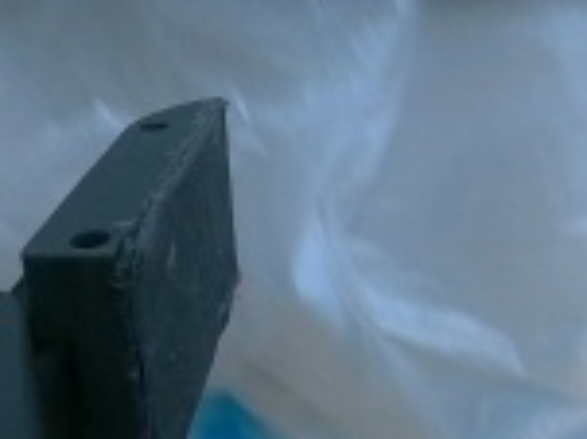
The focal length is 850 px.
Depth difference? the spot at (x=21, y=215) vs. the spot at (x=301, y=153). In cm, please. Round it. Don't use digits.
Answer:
three centimetres
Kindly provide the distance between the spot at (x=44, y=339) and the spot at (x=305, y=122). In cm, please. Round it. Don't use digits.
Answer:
six centimetres
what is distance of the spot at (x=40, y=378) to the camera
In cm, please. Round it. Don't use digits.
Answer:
seven centimetres
